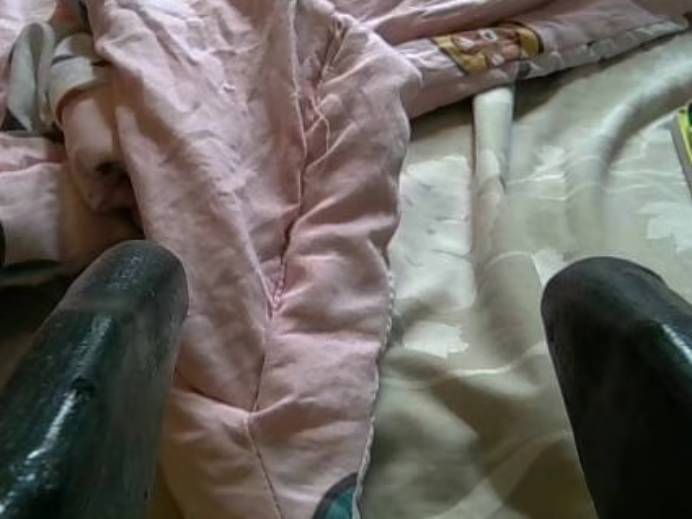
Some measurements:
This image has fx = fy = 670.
distance from camera to the surface at 461,186? A rough figure will do. Don't use digits. -> Thirty-seven centimetres
How far is the surface at 454,343 beyond the surface at 66,315 as seen from the camera? A rough figure will do. Don't use digits. -> Twenty-two centimetres
Which is farther out, the surface at 8,92 or the surface at 436,513? -> The surface at 8,92
What depth would a depth sensor at the camera report for the surface at 572,137? A rough figure will do. Don't use digits. -> Forty-one centimetres
Find the distance between the surface at 581,397 and the camera. A rough figure will do. Don't use digits. -> Nine centimetres
Estimate the true distance between the surface at 66,315 and the surface at 461,186. A rough figure will do. Don't use digits. -> Thirty-one centimetres
